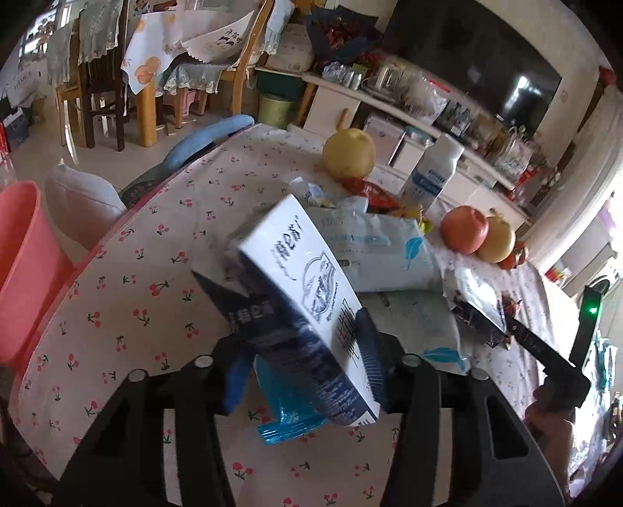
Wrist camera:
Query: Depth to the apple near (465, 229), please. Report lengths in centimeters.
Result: About 28.6 centimeters.
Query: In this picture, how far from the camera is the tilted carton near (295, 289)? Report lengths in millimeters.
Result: About 81 millimeters.
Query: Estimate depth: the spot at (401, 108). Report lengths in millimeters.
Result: About 1040 millimeters.
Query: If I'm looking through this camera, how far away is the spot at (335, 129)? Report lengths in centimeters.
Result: About 118.5 centimeters.
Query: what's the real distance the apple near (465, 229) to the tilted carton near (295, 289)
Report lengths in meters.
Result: About 0.310 meters.
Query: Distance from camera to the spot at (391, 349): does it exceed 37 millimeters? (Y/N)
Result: Y.
